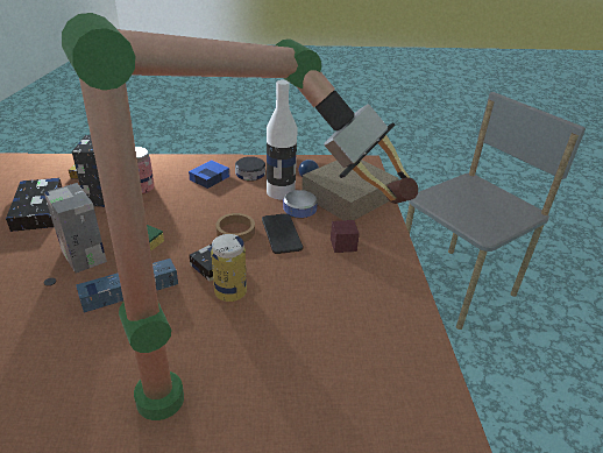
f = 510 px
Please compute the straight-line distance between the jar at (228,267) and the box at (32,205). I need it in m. distance from the jar at (228,267) to the box at (32,205) is roughly 0.575 m
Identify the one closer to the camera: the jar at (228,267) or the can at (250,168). Looking at the jar at (228,267) and the can at (250,168), what sits nearer the lens is the jar.
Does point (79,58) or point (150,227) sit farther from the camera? For point (79,58) versus point (150,227), the deeper object is point (150,227).
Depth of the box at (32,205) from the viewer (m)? The box at (32,205) has a depth from the camera of 1.210 m.
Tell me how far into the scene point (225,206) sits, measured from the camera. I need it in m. Point (225,206) has a depth from the camera of 1.308 m.
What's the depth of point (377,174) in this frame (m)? Point (377,174) appears at a camera distance of 1.347 m.
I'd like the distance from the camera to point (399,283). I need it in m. The camera sees point (399,283) at a depth of 1.094 m.
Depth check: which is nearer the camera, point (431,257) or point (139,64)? Point (431,257) and point (139,64) differ in depth, and the closer of them is point (139,64).
